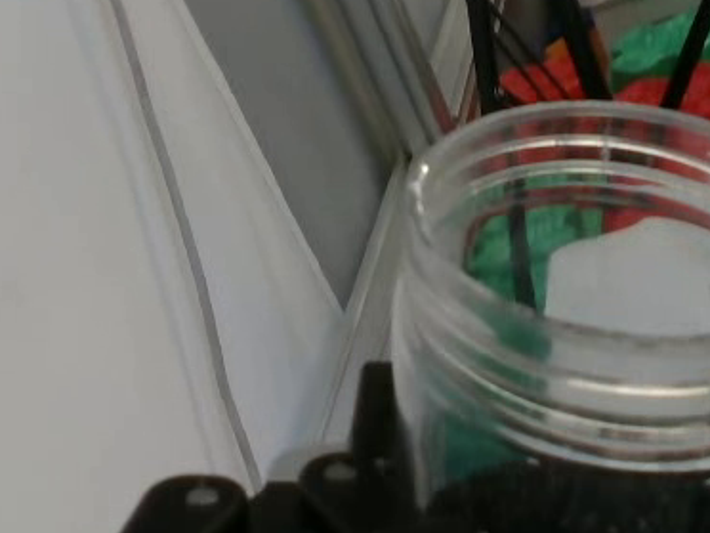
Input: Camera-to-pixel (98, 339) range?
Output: 69.5 cm
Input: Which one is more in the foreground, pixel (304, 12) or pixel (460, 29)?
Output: pixel (304, 12)
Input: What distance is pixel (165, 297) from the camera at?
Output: 77.2 cm
